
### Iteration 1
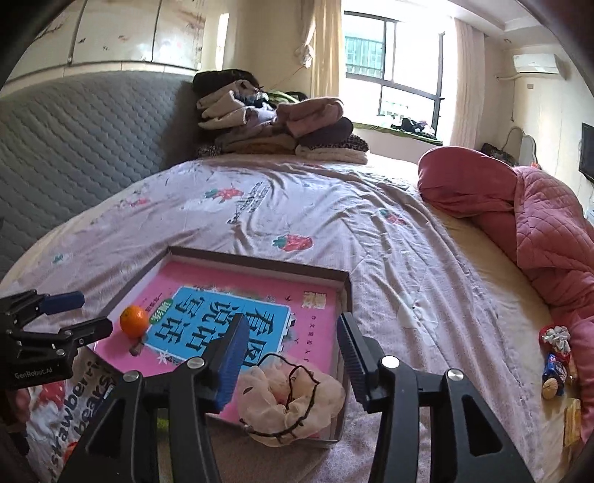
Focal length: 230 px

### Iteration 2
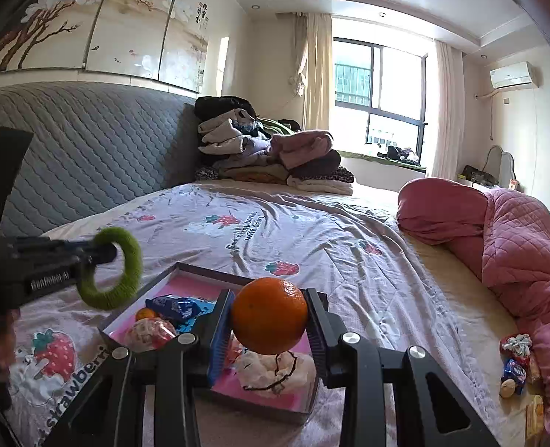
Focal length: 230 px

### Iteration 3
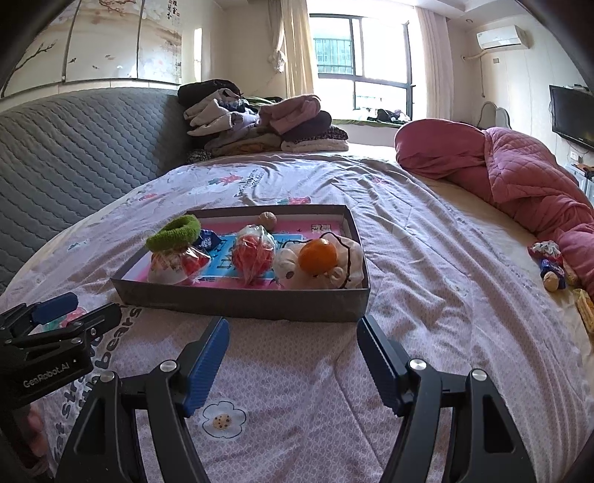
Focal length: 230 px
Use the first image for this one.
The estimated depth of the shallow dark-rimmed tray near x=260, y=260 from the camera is 330 millimetres.
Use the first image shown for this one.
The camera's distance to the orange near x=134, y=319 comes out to 212 millimetres.
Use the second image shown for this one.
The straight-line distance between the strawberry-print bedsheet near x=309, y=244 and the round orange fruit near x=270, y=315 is 512 millimetres.
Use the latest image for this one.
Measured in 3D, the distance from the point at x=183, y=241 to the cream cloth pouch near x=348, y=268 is 173 millimetres.
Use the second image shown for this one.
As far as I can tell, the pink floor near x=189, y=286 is 392 millimetres from the camera.
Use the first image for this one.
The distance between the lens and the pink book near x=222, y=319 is 262 millimetres.
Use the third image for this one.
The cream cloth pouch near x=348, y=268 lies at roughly 212 millimetres from the camera.
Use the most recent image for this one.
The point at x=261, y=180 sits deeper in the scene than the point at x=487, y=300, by 421 millimetres.
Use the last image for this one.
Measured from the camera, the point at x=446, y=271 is 240 millimetres away.
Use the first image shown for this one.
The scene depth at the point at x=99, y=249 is 359 millimetres.
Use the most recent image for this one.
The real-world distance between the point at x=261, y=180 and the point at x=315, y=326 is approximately 518 millimetres.
